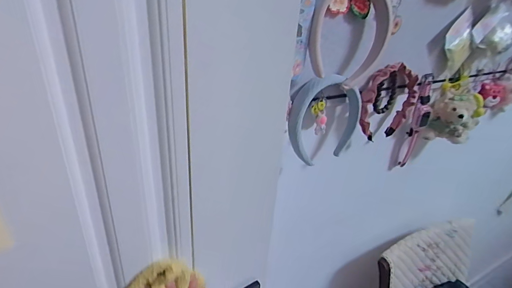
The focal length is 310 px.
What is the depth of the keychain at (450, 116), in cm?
70.5
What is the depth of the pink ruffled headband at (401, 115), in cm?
61.1
